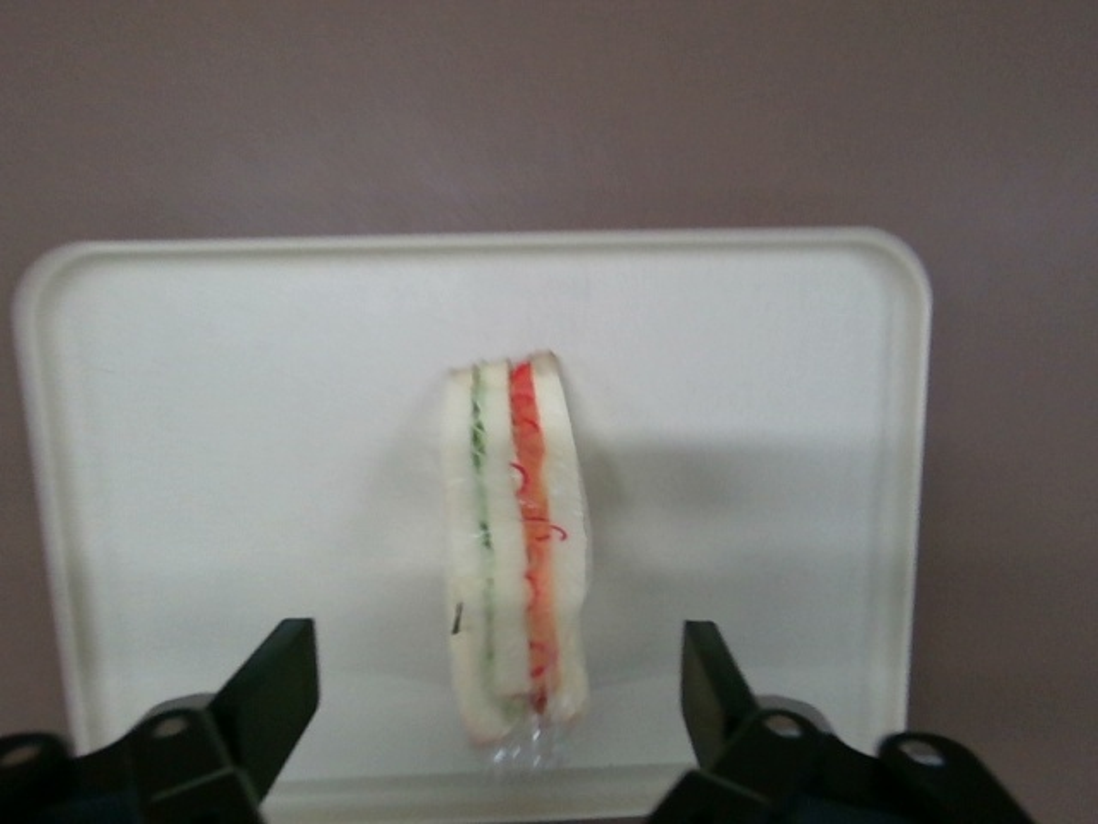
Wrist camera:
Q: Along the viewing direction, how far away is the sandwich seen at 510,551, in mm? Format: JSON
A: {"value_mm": 224}
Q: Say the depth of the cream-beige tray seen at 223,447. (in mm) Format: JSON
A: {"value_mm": 285}
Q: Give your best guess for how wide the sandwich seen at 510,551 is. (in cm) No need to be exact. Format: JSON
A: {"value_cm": 5}
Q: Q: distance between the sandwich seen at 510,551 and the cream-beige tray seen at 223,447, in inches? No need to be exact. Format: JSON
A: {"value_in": 6}
